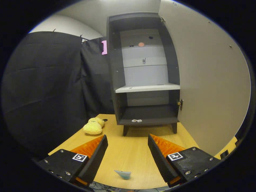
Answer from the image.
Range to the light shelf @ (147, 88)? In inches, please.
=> roughly 15.8 inches
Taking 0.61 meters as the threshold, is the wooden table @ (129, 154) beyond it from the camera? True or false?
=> false
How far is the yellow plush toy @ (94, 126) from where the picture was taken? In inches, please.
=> roughly 18.4 inches
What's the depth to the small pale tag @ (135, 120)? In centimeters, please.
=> roughly 42.1 centimeters
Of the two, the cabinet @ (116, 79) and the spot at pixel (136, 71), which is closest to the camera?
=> the cabinet @ (116, 79)
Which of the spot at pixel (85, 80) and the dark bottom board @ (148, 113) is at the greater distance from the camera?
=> the spot at pixel (85, 80)
